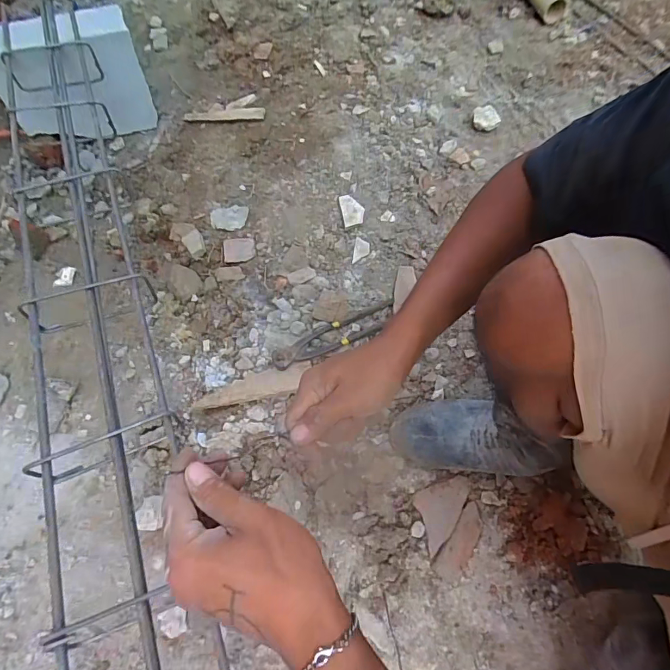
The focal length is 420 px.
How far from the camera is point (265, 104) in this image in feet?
3.24

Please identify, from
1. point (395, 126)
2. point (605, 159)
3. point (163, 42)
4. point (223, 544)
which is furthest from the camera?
point (163, 42)

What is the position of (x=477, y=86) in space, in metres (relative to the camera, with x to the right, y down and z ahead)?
(0.348, -0.606, 1.026)

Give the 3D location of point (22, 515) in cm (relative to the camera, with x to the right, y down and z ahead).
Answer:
(-43.7, 25.2, 58.8)

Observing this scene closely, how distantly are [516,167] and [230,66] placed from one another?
0.96 m

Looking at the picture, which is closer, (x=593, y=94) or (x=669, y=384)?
(x=669, y=384)

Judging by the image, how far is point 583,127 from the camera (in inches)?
12.37

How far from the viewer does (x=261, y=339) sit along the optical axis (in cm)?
70.9

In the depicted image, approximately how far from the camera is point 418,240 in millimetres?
790

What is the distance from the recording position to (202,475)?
26.6 centimetres

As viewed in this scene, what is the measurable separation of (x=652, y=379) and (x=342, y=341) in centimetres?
47.6

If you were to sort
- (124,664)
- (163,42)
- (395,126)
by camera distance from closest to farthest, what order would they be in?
(124,664)
(395,126)
(163,42)

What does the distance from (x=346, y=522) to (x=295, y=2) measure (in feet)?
4.37

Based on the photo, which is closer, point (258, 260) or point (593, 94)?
point (258, 260)

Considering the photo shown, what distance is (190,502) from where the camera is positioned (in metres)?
0.25

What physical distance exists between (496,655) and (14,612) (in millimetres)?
595

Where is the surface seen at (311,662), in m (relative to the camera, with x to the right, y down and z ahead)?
(-0.011, 0.156, 0.201)

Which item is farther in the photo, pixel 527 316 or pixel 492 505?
pixel 492 505

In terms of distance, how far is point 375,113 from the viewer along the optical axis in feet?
3.13

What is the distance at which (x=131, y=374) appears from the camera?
2.257ft

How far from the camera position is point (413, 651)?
1.621 ft

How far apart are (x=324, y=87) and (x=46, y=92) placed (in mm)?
566

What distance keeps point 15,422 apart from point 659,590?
831 mm
